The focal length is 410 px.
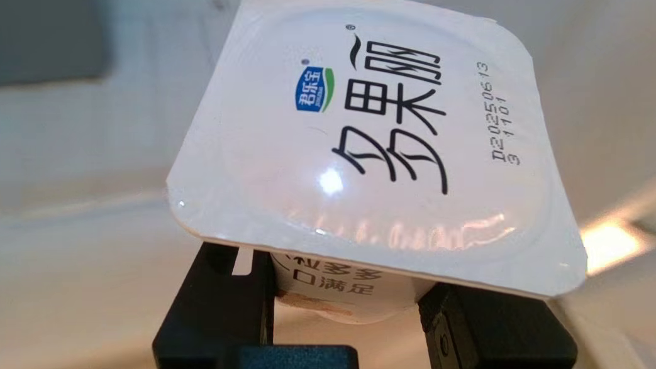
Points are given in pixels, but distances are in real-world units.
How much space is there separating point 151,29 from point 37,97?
77 millimetres

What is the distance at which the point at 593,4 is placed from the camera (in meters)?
0.178

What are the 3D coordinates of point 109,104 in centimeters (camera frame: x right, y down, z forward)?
(-12.1, -4.4, 21.7)

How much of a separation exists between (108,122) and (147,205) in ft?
0.182

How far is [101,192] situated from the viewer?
19.2 centimetres

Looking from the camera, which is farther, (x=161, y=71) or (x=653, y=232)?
(x=161, y=71)

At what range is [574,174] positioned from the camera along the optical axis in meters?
0.207

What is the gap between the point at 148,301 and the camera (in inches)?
6.89

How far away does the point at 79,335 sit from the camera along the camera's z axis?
0.165 metres

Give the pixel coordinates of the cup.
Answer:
(366, 152)

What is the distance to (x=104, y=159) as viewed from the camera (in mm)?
201

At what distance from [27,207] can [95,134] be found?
4.8 centimetres

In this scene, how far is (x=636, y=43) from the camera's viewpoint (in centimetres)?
16.6

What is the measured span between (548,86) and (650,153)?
0.187ft

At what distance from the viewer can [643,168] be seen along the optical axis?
0.572 ft

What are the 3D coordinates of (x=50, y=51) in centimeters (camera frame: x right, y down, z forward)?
(-14.5, -6.9, 20.2)
